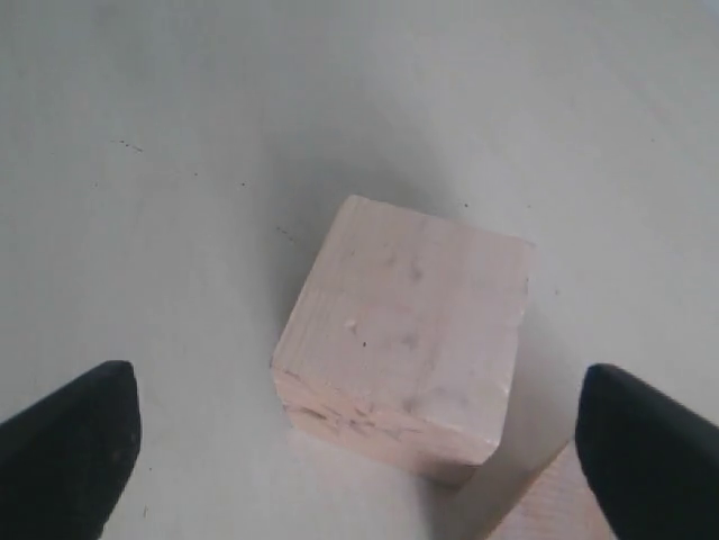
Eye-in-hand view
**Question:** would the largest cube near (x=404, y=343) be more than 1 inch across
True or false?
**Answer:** True

